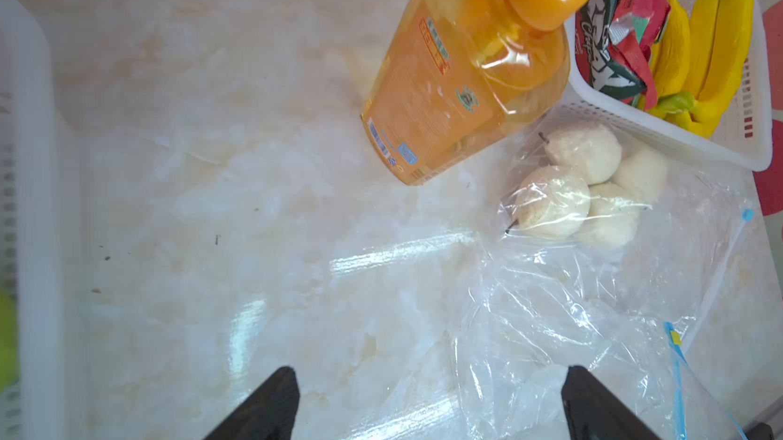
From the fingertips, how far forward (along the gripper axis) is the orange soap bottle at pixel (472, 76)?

Counting only the direction the gripper points, the orange soap bottle at pixel (472, 76) is ahead of the jaw tips by 0.103 metres.

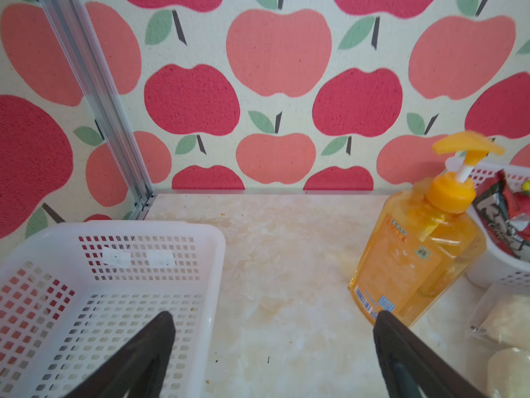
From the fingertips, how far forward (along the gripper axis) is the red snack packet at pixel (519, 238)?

Counting only the direction the gripper points, the red snack packet at pixel (519, 238) is ahead of the jaw tips by 0.182 metres.

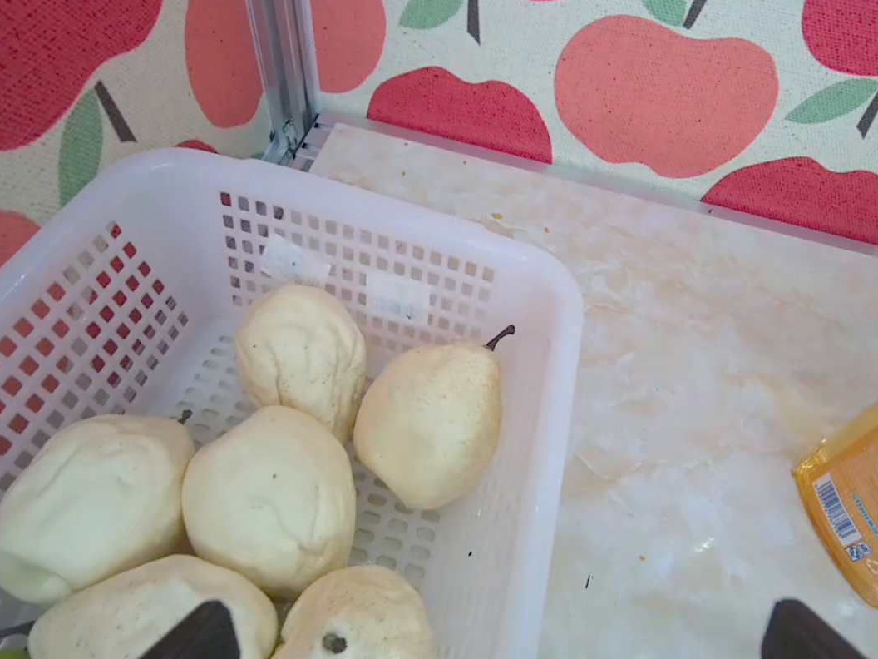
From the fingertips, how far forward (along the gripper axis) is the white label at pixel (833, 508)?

Counting only the direction the gripper points, the white label at pixel (833, 508) is ahead of the jaw tips by 0.185 metres.

